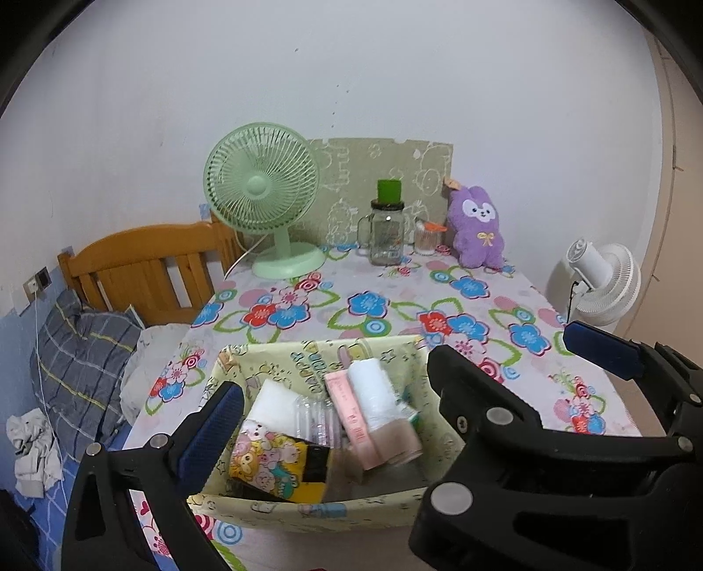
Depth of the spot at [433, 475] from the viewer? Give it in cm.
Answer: 19.0 cm
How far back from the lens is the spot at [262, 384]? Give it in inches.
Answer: 9.7 in
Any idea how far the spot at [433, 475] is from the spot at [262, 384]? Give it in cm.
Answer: 17.8 cm
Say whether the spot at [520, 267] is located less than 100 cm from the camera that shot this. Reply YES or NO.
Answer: YES
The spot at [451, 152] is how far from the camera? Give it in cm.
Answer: 58.3 cm
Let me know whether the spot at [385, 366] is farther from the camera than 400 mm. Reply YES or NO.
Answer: NO
